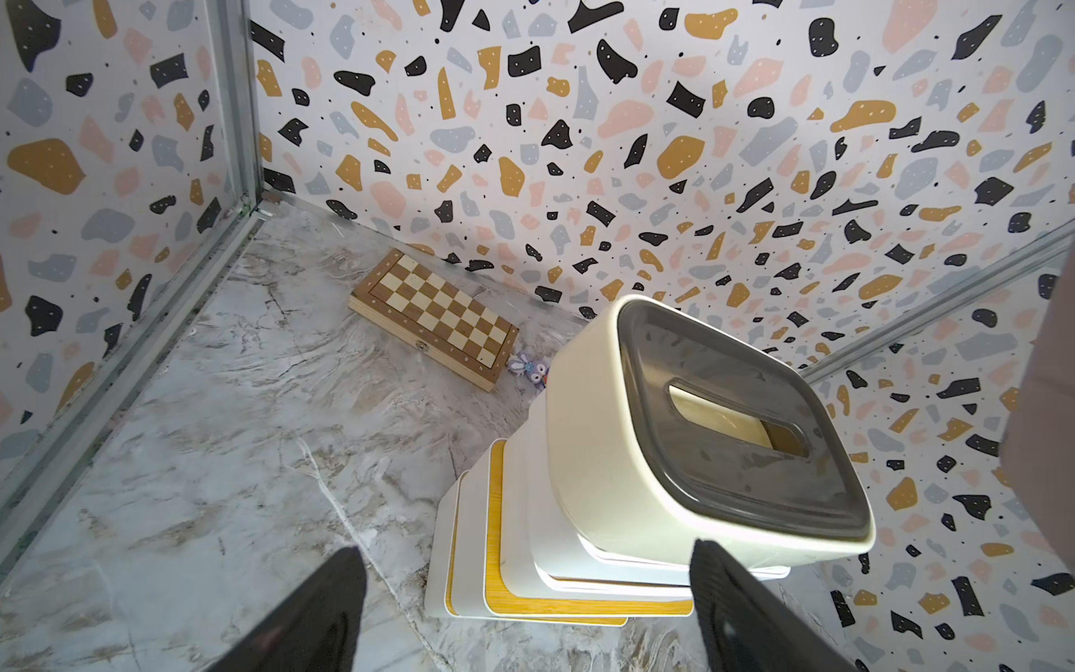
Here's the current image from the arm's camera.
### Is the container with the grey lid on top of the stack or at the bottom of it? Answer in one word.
Top

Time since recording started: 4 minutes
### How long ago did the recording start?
The recording started 4 minutes ago.

### Guess the length of the wooden chessboard at pixel (x=434, y=317).
around 9.3 in

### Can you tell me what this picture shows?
A robot's dark gripper fingers reach over a marble-patterned surface with a stack of white containers and a wooden chessboard, in front of walls with a colourful terrazzo pattern.

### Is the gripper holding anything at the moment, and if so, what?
Nothing, it looks empty.

